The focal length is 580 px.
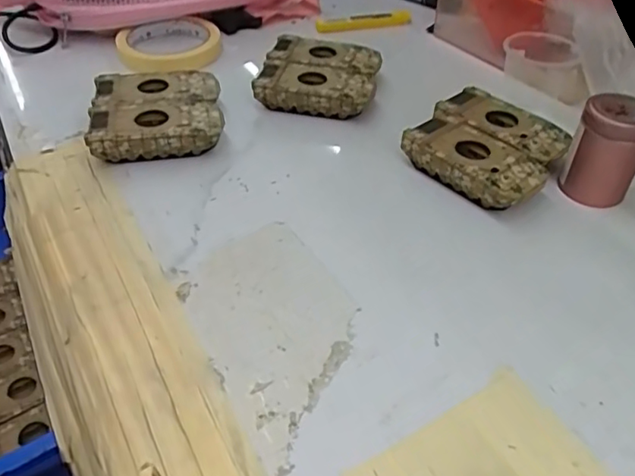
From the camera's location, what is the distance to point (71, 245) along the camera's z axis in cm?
35.3

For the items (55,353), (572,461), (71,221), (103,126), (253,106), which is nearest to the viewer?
(572,461)

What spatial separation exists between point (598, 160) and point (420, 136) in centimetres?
11.7

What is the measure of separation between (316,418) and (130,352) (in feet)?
0.326

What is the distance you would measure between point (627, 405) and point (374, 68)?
13.02 inches

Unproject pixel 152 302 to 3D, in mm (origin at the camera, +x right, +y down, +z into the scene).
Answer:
(-93, 37, 328)

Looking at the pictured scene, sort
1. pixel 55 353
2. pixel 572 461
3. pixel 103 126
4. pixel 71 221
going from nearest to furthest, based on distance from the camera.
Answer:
1. pixel 572 461
2. pixel 55 353
3. pixel 71 221
4. pixel 103 126

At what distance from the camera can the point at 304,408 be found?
0.285 m

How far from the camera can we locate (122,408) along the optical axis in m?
0.275

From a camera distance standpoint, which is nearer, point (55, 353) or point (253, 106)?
point (55, 353)

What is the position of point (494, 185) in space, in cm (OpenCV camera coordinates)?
(11.5, -3.4, 38.1)

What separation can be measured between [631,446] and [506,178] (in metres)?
0.177

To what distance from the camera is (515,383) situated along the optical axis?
299 mm

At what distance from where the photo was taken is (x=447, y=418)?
284 millimetres

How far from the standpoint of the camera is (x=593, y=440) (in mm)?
280

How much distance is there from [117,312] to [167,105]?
198mm

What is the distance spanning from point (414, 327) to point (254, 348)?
0.089 m

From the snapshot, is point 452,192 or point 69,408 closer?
point 69,408

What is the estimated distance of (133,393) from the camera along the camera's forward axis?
280mm

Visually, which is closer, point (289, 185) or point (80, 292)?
point (80, 292)

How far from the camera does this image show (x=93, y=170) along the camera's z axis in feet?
1.362

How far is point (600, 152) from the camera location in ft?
1.262

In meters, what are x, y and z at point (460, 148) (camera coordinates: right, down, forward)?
(0.102, -0.065, 0.419)
